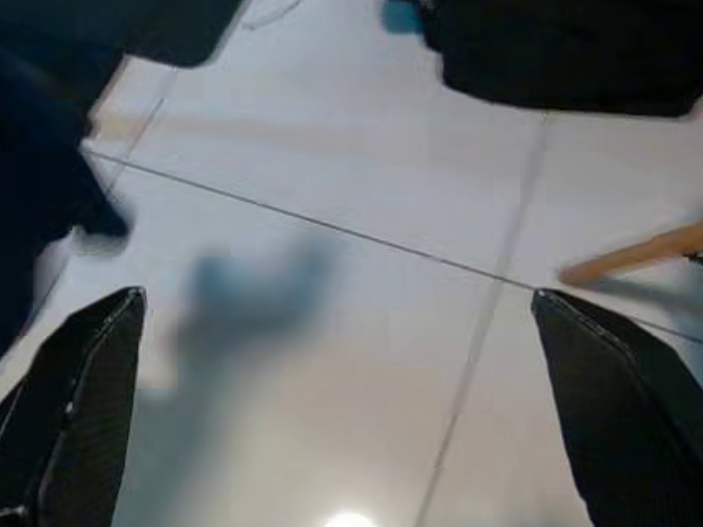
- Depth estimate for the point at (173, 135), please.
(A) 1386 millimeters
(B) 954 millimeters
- (B)
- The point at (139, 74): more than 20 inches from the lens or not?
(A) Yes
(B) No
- (A)
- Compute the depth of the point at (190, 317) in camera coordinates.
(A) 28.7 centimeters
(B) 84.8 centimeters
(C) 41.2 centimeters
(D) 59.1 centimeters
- (B)
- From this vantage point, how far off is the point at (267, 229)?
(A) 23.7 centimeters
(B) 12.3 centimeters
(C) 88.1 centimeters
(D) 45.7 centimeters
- (C)
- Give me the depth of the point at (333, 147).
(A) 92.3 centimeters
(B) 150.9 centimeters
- (A)
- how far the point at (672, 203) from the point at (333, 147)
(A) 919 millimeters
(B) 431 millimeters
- (B)
